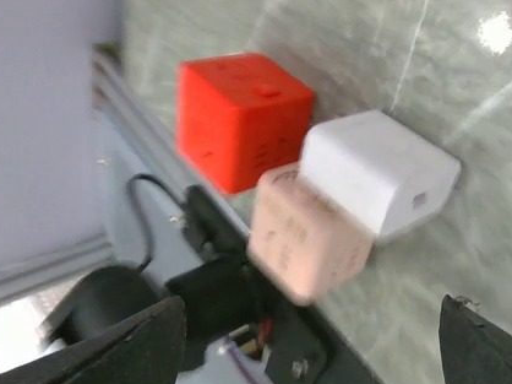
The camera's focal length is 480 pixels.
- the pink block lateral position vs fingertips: 0.2 inches left.
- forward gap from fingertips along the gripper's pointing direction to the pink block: 3.2 inches.
